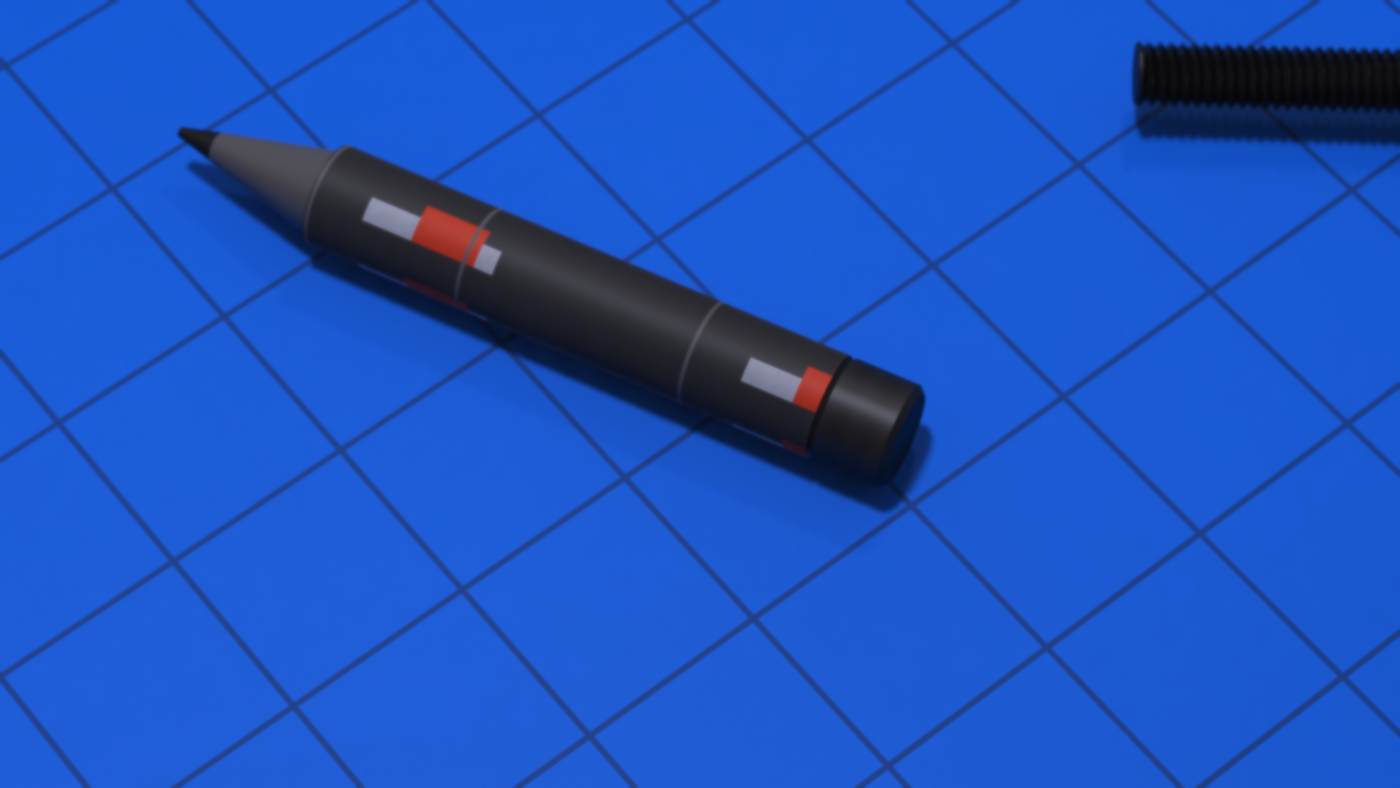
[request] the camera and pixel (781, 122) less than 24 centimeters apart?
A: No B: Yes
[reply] A: No
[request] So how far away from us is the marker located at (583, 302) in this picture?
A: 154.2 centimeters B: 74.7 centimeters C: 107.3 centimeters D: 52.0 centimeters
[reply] D: 52.0 centimeters
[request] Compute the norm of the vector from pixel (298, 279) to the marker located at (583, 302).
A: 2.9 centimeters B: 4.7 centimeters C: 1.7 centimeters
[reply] B: 4.7 centimeters
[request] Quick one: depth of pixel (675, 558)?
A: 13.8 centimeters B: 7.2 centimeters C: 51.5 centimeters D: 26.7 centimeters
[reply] C: 51.5 centimeters
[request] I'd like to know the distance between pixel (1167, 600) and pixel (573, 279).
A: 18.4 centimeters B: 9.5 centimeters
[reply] B: 9.5 centimeters
